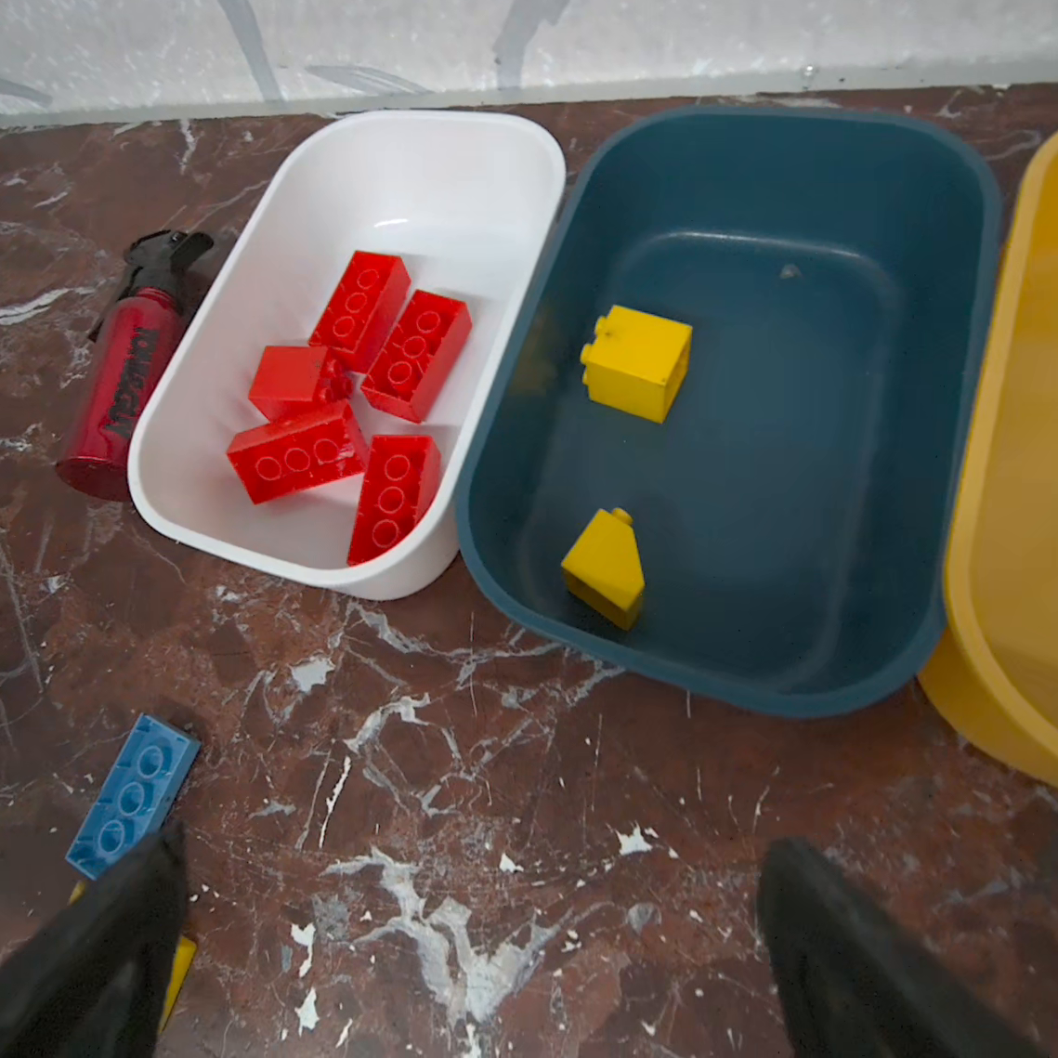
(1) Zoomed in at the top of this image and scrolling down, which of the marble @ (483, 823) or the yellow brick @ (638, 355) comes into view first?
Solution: the yellow brick
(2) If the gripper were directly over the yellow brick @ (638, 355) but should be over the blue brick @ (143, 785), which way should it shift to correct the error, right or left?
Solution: left
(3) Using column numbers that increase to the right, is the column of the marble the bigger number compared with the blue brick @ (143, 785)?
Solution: yes
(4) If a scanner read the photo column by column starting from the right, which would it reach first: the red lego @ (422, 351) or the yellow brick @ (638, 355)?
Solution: the yellow brick
